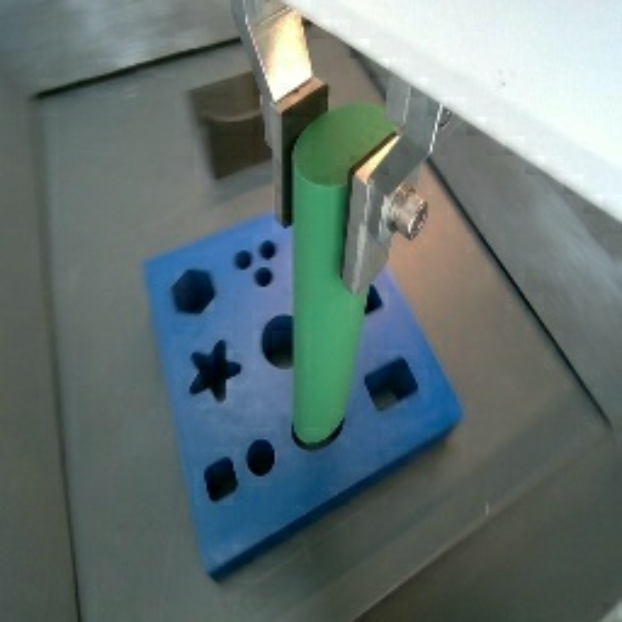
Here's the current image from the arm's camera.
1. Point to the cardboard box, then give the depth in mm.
I can't spot any cardboard box.
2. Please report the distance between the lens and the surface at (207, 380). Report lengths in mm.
362 millimeters
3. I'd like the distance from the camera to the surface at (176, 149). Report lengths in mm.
527 millimeters
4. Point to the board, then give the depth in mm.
(292, 496), 292 millimeters
